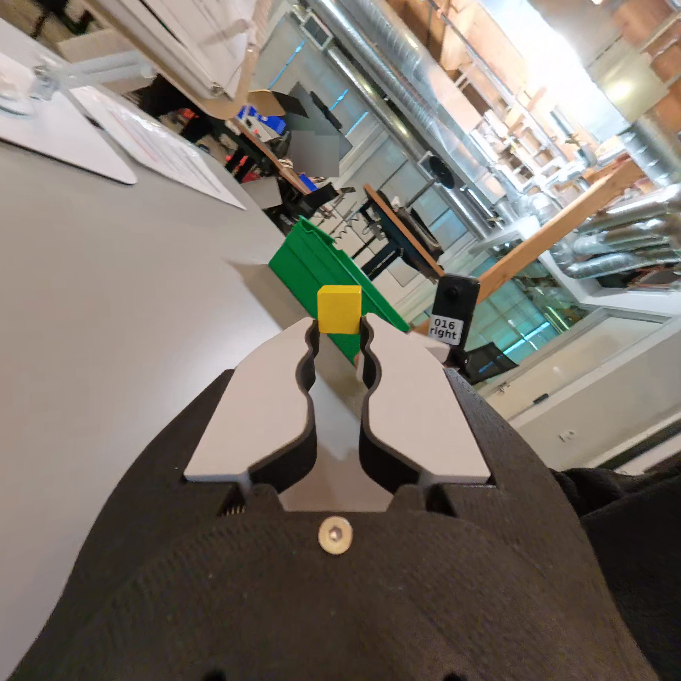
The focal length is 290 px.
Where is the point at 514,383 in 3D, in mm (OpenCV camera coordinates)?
(2242, 561, 3690)

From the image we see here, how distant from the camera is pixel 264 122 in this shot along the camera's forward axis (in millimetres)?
3869

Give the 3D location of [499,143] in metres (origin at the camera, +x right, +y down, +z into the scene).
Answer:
(2.229, -2.772, 4.012)

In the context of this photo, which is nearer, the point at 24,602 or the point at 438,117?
the point at 24,602

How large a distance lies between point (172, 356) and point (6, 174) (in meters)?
0.17

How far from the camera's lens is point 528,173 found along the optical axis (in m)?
4.14

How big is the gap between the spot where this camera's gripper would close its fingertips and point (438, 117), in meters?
5.97

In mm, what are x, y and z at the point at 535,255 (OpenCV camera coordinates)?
(1817, -794, 2658)

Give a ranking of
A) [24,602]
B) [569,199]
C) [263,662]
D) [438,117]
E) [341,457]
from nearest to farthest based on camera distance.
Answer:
1. [263,662]
2. [24,602]
3. [341,457]
4. [569,199]
5. [438,117]

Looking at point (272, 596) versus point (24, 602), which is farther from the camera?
point (24, 602)

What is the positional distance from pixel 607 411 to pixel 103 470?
11.717 ft

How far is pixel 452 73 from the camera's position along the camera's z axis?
4189 mm

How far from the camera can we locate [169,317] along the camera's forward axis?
0.762 feet

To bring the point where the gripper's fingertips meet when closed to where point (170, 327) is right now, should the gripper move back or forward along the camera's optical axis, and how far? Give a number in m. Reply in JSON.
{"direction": "forward", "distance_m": 0.083}

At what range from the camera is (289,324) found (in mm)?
414

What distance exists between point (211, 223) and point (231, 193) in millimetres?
276

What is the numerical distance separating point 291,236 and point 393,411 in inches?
18.29

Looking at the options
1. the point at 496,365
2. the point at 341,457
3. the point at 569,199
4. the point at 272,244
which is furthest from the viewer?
the point at 569,199

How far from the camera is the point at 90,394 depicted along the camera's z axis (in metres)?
0.15

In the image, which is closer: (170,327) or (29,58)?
(170,327)

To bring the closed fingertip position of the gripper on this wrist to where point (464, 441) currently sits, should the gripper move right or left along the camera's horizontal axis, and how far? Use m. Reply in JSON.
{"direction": "right", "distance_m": 0.031}

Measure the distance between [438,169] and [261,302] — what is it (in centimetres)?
340.0

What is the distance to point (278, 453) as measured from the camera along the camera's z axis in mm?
68

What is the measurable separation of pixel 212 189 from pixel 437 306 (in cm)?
49.7

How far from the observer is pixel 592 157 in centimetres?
232.6

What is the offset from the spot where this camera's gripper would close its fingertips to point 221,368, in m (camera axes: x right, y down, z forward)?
(-0.099, 0.033, 0.097)

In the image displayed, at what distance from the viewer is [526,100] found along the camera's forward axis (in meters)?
3.25
